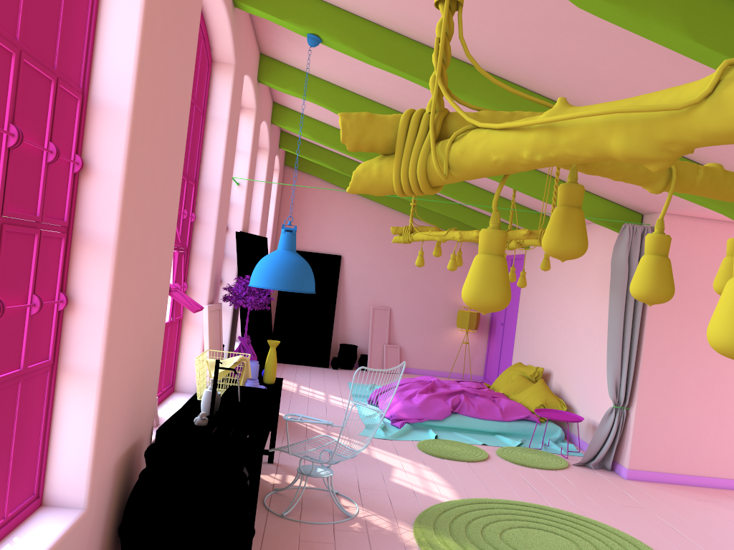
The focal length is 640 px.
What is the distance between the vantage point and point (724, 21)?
3.04 meters

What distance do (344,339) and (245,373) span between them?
25.7 feet

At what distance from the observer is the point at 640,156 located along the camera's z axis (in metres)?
1.00

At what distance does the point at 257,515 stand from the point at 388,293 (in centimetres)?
824

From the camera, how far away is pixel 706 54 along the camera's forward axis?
3.09 meters

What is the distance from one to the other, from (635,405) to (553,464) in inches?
43.5

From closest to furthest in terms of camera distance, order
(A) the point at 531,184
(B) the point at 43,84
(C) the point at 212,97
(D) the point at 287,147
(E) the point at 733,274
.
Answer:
(E) the point at 733,274
(B) the point at 43,84
(C) the point at 212,97
(A) the point at 531,184
(D) the point at 287,147

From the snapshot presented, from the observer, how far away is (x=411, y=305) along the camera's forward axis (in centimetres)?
1279

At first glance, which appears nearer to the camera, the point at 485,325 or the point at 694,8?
the point at 694,8

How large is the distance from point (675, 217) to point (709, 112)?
6676 millimetres

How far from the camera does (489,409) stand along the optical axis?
841cm

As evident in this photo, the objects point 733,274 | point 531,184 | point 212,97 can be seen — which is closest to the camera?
point 733,274

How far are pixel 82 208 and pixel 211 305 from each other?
263cm

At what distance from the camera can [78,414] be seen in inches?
111

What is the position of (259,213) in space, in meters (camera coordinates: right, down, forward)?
(-1.55, -0.99, 9.19)

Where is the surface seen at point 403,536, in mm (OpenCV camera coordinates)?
(273, 1877, 4698)

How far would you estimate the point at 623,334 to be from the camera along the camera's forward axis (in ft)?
23.0

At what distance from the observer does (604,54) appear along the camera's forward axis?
13.2ft

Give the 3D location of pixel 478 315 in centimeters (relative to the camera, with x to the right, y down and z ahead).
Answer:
(218, 65, 1245)

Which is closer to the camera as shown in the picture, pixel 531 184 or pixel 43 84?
pixel 43 84

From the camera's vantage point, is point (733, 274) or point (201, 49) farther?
point (201, 49)

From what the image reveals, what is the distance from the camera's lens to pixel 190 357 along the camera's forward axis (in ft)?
17.7

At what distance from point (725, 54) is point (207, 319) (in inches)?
158
